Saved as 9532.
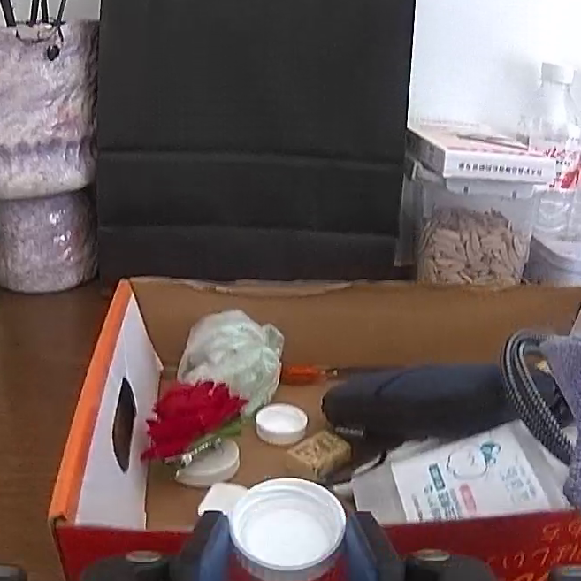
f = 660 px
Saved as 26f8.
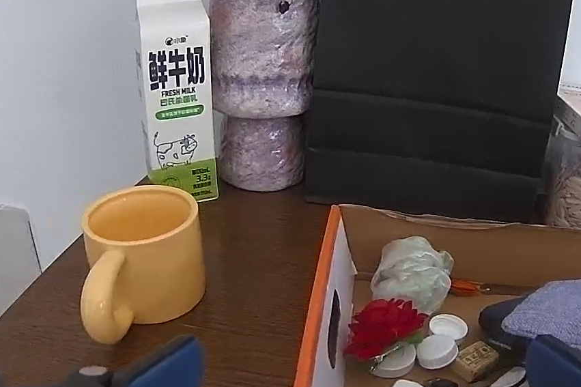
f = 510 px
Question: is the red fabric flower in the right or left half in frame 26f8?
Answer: right

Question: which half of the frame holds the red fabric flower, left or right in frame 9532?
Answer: left

